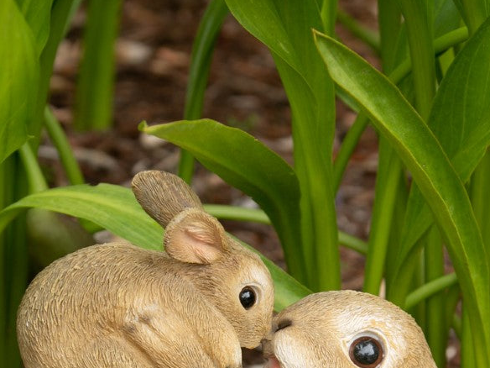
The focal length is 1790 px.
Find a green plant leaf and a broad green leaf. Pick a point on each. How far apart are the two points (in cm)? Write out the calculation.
Green plant leaf: at (418, 165), depth ~ 75.1 cm
Broad green leaf: at (127, 223), depth ~ 79.8 cm
Difference across the image ~ 12.6 cm
Depth difference = 79.8 - 75.1 = 4.7 cm
Straight-line distance = sqrt(difference across the image**2 + depth difference**2) = sqrt(12.6**2 + 4.7**2) = 13.4 cm
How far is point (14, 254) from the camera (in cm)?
90.8
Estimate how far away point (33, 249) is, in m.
0.927
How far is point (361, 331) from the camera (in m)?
0.748
